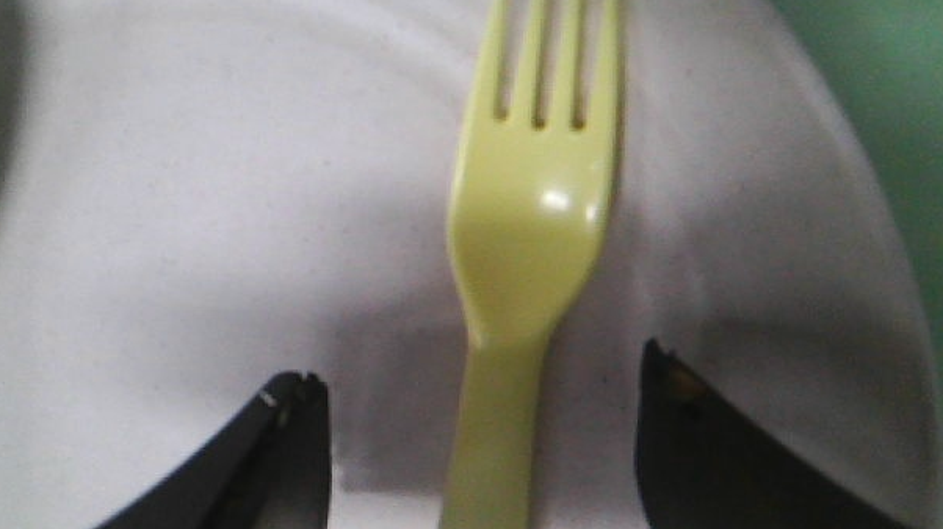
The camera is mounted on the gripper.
Q: In the picture, would the fork at (533, 191) be moved right or left to get to the plate at (223, 44)?
A: left
Q: Would the fingertips stop short of the plate at (223, 44) with the gripper advancing 1 cm? True or false?
A: true
Q: Approaching the plate at (223, 44): gripper up or down in frame?
A: up
Q: Will the fingertips go beyond the fork at (533, 191) if the gripper is pushed forward 0.71 cm? True or false?
A: false
